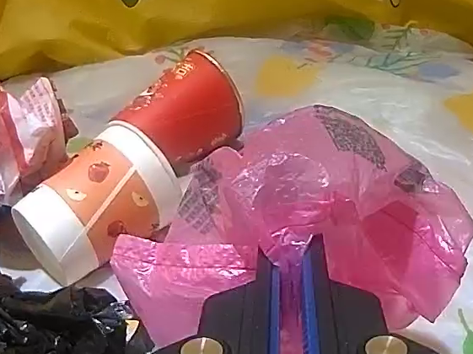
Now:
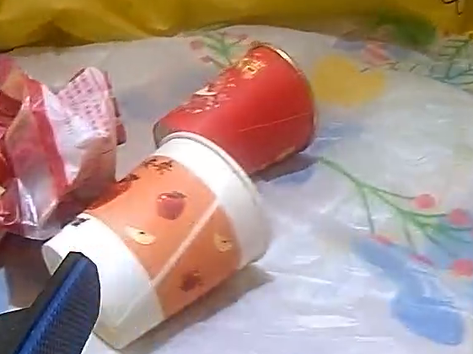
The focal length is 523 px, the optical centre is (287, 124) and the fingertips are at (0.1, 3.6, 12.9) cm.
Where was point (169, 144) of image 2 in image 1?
[105, 131]
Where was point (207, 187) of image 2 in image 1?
[127, 158]
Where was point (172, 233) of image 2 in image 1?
[98, 192]
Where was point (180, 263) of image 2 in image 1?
[105, 214]
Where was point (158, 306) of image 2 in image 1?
[91, 248]
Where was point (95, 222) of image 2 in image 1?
[45, 188]
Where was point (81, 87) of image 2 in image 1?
[35, 92]
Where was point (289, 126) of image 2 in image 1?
[217, 114]
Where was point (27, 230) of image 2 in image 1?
out of view
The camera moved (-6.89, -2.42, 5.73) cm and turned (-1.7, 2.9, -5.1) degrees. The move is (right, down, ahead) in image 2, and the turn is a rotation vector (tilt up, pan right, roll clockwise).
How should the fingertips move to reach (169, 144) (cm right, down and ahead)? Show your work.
In image 1: (105, 131)
Lens distortion: too large to triangulate
Estimated depth ~ 23.1 cm
Right of the camera = (x - centre x) * depth / focal length = (169 - 287) * 23.1 / 523 = -5.2 cm
Down from the camera = (y - centre y) * depth / focal length = (144 - 124) * 23.1 / 523 = 0.9 cm
From the fingertips = (right, down, depth) - fingertips = (-5.2, 0.9, 23.1) - (0.1, 3.6, 12.9) = (-5.3, -2.7, 10.2) cm
Between the fingers? no
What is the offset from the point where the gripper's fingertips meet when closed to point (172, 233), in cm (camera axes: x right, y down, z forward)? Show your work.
In image 1: (98, 192)
Lens distortion: too large to triangulate
Estimated depth ~ 19.8 cm
Right of the camera ~ -4.5 cm
Down from the camera ~ 4.3 cm
From the fingertips = (right, down, depth) - fingertips = (-4.5, 4.3, 19.8) - (0.1, 3.6, 12.9) = (-4.6, 0.7, 6.9) cm
Between the fingers? no
